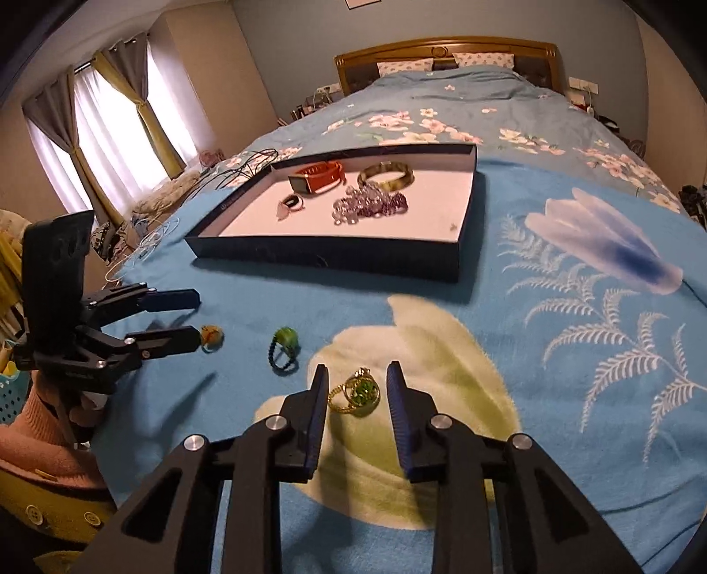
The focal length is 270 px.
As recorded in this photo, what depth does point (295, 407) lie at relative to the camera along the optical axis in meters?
0.088

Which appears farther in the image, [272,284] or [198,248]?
[198,248]

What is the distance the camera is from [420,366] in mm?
133

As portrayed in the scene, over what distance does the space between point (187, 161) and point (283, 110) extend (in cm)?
114.7

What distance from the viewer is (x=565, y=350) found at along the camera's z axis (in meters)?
0.110

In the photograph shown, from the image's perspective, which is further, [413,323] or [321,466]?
[413,323]

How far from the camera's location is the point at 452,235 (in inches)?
7.51

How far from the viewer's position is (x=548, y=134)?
0.537m

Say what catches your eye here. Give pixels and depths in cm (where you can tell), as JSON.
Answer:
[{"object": "green bead ring", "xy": [283, 347]}, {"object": "dark blue tray", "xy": [335, 255], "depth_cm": 18.7}, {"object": "green stone", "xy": [358, 392], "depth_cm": 13.3}, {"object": "yellow bead ring", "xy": [210, 336]}]

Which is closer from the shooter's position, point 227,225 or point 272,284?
point 272,284

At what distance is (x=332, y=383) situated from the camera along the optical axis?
0.141 metres

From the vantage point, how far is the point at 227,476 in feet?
0.206

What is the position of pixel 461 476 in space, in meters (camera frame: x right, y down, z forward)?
(0.026, 0.042, 0.054)

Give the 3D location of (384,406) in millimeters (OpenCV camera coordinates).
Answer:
(14, 49, 124)

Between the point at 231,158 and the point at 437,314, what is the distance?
1309 mm

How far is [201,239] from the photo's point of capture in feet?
0.823

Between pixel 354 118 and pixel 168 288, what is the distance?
828mm

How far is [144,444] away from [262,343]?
0.428ft
